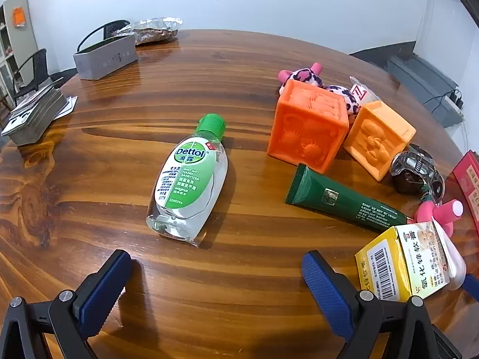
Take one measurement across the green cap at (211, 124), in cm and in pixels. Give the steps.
Real size: about 2.1 cm
Edge pixels: (199, 120), (224, 129)
Size in the image = sqrt((224 - 199)^2 + (129 - 120)^2) = 27 px
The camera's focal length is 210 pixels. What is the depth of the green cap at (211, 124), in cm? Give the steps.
Depth = focal length * real size / size in the image = 210 * 2.1 / 27 = 16.3 cm
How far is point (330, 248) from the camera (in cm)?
11.9
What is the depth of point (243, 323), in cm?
9.4
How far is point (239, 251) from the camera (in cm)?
12.0
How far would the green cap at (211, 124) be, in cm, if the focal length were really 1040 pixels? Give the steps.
Depth = focal length * real size / size in the image = 1040 * 2.1 / 27 = 80.9 cm
